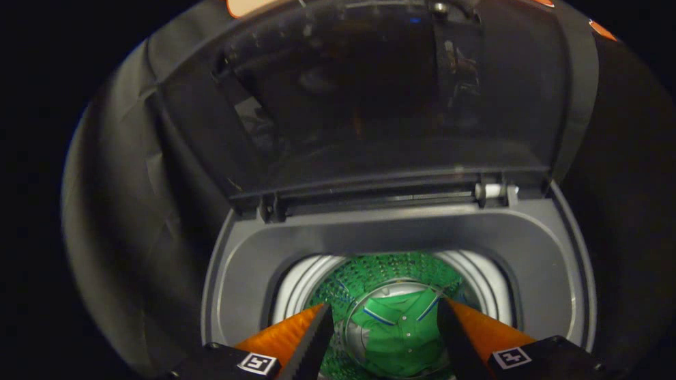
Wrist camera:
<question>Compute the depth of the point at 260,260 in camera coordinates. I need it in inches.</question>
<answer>Looking through the camera, the point at 260,260 is about 9.2 inches away.</answer>
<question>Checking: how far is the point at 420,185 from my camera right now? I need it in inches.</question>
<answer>In this image, the depth of the point at 420,185 is roughly 7.7 inches.</answer>
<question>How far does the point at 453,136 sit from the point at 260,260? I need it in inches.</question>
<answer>In the real scene, the point at 260,260 and the point at 453,136 are separated by 9.8 inches, point to point.</answer>
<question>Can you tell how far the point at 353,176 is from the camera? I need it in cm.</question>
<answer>The point at 353,176 appears at a camera distance of 21.9 centimeters.</answer>
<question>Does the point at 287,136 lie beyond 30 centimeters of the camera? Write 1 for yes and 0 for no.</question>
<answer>0</answer>
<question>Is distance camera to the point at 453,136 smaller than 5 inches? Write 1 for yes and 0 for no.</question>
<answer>0</answer>
